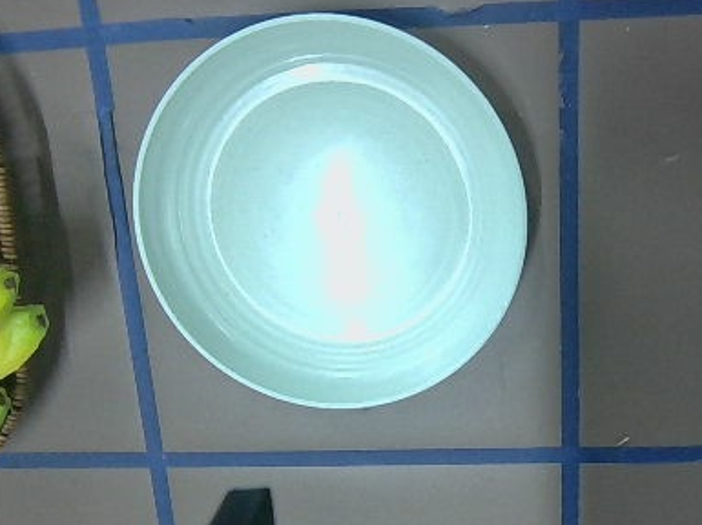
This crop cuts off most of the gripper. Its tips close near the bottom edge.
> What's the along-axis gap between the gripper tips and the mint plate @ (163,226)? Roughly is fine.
0.28 meters from the fingertips.
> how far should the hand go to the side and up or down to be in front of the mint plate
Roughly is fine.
Correction is 0.17 meters to the left and 0.02 meters up.
